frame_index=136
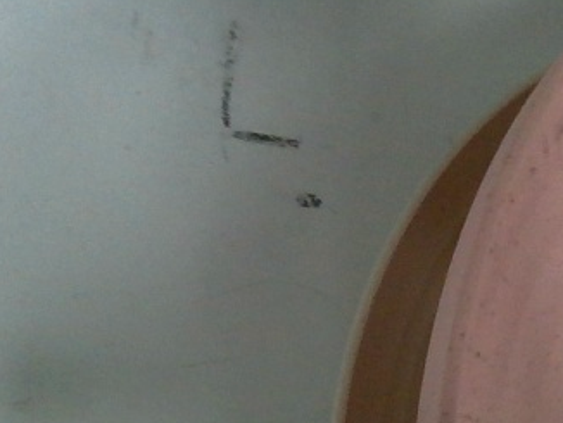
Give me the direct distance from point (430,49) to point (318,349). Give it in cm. Just about 8.9cm.
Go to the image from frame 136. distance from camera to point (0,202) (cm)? Point (0,202) sits about 17.0cm away.
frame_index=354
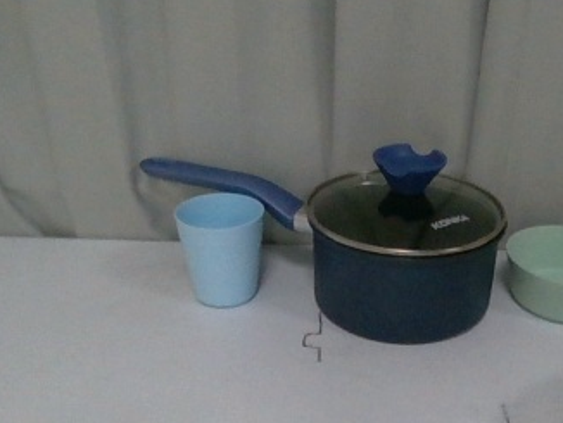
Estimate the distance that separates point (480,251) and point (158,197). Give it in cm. Around 32.9cm, point to point.
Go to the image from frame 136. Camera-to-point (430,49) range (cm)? About 19.4cm.
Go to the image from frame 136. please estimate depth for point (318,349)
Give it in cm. Around 17.0cm.
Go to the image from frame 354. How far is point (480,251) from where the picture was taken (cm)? Estimated at 53.4cm.
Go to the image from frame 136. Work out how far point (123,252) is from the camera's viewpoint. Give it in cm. Roughly 17.1cm from the viewpoint.
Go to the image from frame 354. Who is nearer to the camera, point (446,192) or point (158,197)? Point (446,192) sits closer.
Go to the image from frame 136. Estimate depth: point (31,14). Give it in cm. Close to 18.3cm.
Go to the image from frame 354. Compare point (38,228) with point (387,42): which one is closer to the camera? The nearer one is point (387,42).
